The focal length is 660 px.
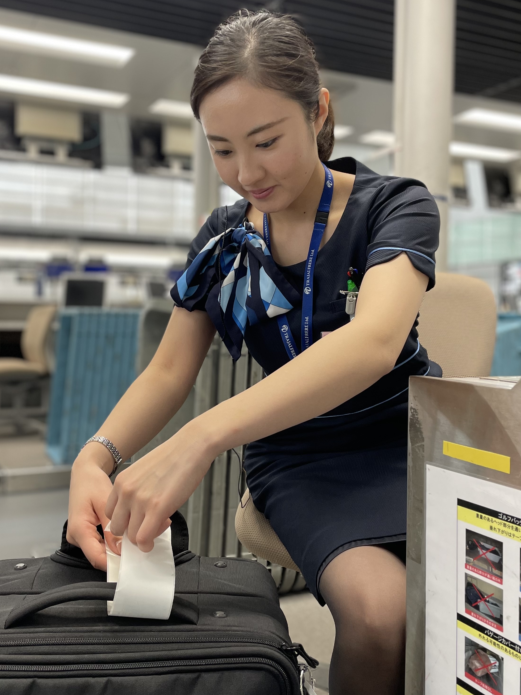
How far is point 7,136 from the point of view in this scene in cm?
634

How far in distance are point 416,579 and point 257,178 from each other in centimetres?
53

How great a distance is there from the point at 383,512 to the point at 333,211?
17.5 inches

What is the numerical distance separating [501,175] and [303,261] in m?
8.63

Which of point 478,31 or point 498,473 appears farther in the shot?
point 478,31

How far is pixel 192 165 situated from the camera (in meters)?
6.85

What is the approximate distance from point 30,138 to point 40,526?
475cm

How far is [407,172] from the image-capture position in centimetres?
308

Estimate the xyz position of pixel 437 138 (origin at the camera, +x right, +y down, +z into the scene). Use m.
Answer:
(0.82, -0.97, 3.05)

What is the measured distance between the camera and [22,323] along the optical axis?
17.9 ft

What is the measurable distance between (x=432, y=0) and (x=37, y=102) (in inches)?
185

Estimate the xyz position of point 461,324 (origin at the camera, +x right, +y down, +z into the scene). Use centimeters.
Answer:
(41, -5, 135)

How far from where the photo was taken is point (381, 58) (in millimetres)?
5676

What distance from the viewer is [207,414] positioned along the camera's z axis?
71 cm

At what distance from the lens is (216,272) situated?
1040 millimetres

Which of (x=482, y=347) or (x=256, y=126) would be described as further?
(x=482, y=347)

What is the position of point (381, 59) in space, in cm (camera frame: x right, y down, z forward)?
(105, -252, 570)

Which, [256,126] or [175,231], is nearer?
[256,126]

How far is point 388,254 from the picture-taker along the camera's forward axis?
822 millimetres

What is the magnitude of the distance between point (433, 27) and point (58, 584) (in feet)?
9.91

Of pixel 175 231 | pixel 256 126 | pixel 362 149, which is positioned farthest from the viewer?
pixel 175 231

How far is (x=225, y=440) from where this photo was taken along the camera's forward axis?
692mm

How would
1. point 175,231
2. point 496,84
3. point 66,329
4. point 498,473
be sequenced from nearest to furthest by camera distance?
point 498,473 < point 66,329 < point 496,84 < point 175,231
